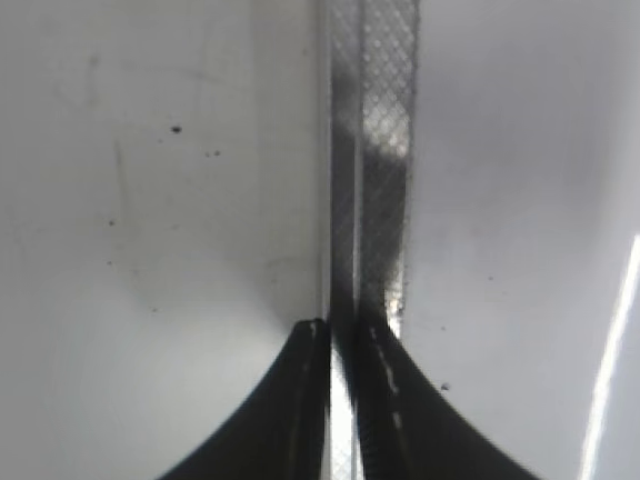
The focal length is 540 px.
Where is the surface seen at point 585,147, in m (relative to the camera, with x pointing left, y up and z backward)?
(-0.058, 0.020, -0.118)

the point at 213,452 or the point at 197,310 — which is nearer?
the point at 213,452

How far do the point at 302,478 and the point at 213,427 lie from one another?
0.080 meters

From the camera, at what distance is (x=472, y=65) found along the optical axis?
10.6 cm

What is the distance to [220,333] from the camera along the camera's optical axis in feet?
0.423

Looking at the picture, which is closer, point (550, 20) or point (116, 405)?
point (550, 20)

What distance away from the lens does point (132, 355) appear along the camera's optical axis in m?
0.129

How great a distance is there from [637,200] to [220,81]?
3.79 inches

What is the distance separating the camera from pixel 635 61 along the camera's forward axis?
112mm

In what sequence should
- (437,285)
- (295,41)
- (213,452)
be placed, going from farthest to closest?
(437,285)
(295,41)
(213,452)

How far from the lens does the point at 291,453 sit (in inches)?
2.83

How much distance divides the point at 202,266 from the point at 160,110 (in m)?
0.035

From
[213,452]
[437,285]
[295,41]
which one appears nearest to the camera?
[213,452]

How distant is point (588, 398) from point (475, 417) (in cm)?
3.1

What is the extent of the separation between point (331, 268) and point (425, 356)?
1.47 inches

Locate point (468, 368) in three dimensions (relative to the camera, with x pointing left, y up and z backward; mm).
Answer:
(-37, -32, -138)

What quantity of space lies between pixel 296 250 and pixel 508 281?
0.165ft

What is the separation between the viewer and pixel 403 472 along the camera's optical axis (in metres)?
0.067

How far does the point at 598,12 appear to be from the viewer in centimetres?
10.8

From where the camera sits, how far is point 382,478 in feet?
0.270

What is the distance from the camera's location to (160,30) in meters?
0.102

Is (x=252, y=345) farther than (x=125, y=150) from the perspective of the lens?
Yes

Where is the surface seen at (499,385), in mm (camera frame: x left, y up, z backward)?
(-46, -37, -142)
